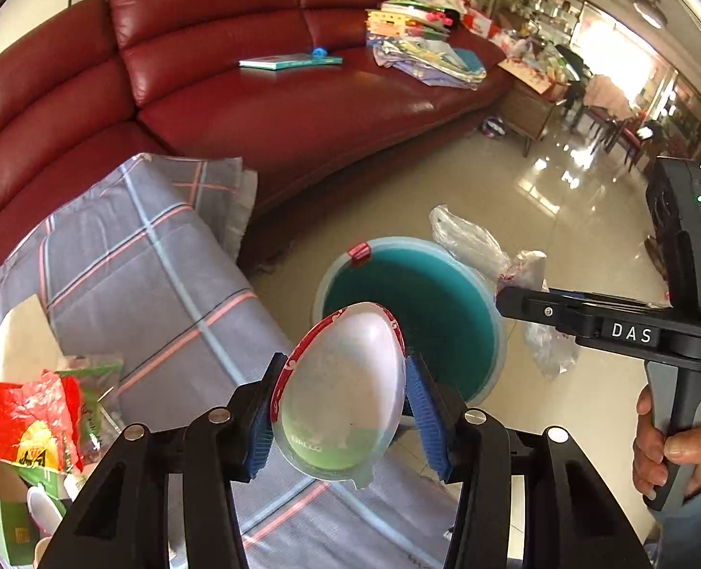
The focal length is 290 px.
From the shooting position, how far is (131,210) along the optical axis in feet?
0.94

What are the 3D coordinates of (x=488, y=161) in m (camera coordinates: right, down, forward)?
(0.741, -0.660, 1.357)

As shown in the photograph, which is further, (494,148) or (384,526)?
(494,148)

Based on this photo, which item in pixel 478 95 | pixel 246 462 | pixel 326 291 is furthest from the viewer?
pixel 478 95

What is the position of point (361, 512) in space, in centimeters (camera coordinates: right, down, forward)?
(0.9, 16.5, 16.6)

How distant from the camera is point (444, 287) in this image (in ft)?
1.33

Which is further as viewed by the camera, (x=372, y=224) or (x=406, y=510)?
(x=372, y=224)

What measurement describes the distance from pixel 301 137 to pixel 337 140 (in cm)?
8.2

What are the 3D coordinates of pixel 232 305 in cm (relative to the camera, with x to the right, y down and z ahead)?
(-10.2, 1.8, 23.8)

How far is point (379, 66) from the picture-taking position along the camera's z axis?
0.84 m

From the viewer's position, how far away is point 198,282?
24.6 cm

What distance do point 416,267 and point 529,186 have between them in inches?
53.43

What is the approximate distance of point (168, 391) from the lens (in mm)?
192

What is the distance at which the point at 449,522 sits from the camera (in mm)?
163

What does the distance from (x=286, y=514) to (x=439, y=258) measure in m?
0.34

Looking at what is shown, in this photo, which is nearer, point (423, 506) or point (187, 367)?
point (423, 506)

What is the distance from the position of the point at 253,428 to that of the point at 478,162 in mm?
1578

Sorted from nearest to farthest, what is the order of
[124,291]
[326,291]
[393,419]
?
[393,419] → [124,291] → [326,291]

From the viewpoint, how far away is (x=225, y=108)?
551mm

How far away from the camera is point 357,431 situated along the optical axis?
0.10m

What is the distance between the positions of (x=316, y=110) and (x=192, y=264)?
1.668ft

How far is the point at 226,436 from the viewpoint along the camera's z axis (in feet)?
0.23

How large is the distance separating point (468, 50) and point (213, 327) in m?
1.31
